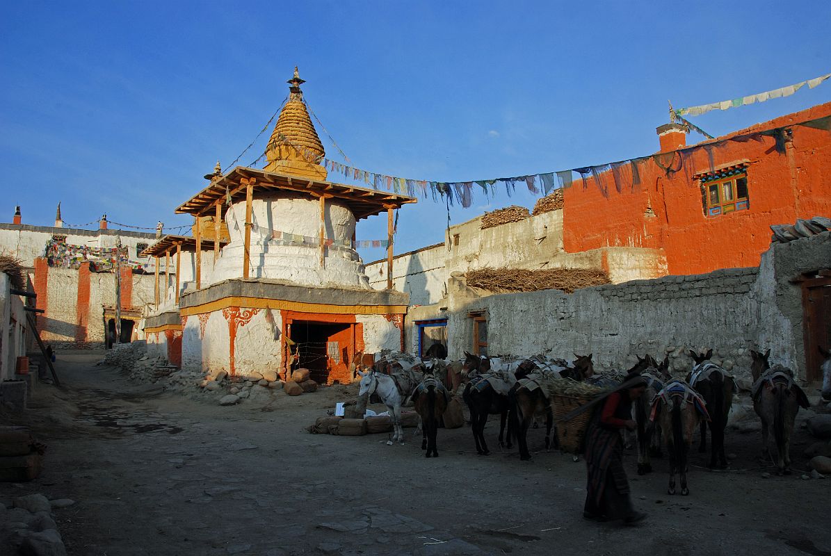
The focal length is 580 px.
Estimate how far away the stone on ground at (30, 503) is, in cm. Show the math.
Edge pixels: (14, 504), (50, 502)
Real size ≈ 33.6 cm
Apparent size = sqrt((50 - 14)^2 + (504 - 502)^2) = 36 px
Distance from the camera = focal length * real size / apparent size = 580 * 33.6 / 36 = 541.3 cm
